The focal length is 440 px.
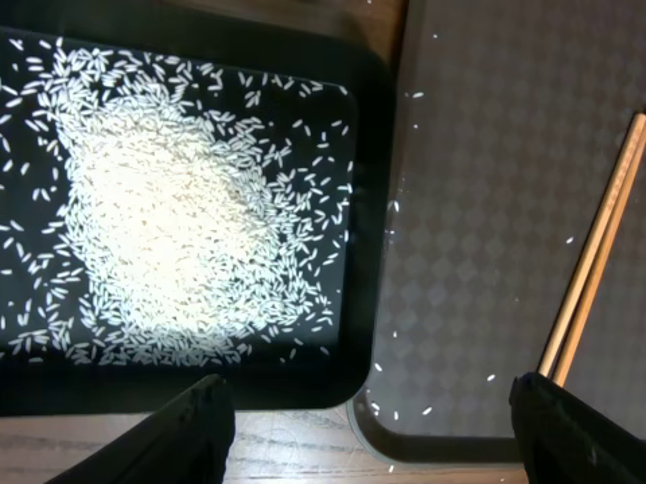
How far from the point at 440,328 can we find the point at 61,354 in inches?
8.37

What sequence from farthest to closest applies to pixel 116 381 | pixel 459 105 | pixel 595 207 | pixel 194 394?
1. pixel 595 207
2. pixel 459 105
3. pixel 116 381
4. pixel 194 394

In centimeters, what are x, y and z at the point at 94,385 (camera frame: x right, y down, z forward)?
(-11.5, 7.3, 23.3)

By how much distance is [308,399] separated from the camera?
0.757ft

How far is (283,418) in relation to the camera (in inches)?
10.35

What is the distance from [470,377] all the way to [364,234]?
0.400 ft

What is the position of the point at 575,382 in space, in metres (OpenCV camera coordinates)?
(0.180, 0.101, 0.293)

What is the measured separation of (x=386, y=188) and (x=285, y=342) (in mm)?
106

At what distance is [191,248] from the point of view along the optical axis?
0.245 m

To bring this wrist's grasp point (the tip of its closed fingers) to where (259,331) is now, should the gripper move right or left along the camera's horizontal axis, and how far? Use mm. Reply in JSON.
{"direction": "left", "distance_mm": 45}

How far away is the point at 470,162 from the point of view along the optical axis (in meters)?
0.269

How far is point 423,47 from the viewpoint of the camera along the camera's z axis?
0.849 ft

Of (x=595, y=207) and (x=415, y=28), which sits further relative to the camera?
(x=595, y=207)

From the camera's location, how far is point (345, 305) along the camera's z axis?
260 millimetres

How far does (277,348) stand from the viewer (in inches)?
10.13

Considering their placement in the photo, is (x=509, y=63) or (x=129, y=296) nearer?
(x=129, y=296)

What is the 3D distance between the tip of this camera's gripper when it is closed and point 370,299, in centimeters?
15.1

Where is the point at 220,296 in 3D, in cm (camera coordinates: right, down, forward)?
(-5.6, 3.0, 25.0)

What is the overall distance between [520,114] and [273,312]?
0.200m

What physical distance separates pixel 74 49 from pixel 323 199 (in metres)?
0.145

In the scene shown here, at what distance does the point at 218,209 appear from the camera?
246mm

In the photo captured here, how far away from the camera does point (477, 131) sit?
0.269m

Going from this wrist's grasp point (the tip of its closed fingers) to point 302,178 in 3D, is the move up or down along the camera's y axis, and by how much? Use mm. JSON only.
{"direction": "up", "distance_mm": 70}

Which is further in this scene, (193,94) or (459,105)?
(459,105)

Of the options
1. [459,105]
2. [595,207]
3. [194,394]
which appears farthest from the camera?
[595,207]

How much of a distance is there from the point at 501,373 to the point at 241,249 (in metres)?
0.188

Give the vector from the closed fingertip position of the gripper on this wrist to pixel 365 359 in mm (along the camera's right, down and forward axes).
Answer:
(15, 31, 146)
